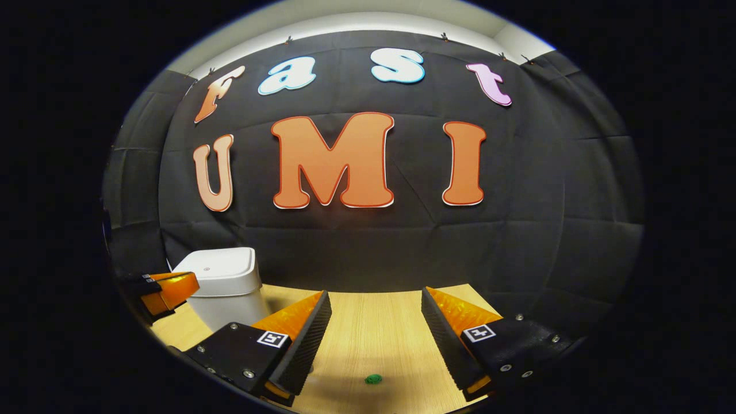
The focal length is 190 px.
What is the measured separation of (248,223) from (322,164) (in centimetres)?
35.2

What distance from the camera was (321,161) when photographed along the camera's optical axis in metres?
0.519

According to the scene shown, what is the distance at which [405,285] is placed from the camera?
1.987 feet

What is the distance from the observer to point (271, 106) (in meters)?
0.488

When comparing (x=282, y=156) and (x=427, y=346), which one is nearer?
(x=427, y=346)

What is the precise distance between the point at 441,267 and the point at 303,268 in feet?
1.584

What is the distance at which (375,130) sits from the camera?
504 mm

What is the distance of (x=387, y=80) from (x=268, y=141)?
1.523ft

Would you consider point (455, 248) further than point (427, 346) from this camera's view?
Yes

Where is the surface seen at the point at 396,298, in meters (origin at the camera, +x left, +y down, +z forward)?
(-0.096, 0.339, 0.573)

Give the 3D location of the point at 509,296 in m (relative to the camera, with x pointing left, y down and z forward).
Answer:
(-0.687, 0.469, 0.616)

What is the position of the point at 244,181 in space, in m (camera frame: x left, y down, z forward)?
(0.427, -0.119, 0.524)

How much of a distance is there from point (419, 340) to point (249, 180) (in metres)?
0.747

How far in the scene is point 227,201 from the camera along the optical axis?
0.516 m

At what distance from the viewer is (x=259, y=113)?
492 millimetres

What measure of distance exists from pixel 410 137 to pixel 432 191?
19.9 centimetres

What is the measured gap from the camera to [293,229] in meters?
0.562

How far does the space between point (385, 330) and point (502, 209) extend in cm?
60.6

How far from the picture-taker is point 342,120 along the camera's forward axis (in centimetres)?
49.9

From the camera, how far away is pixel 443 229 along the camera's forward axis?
22.32 inches
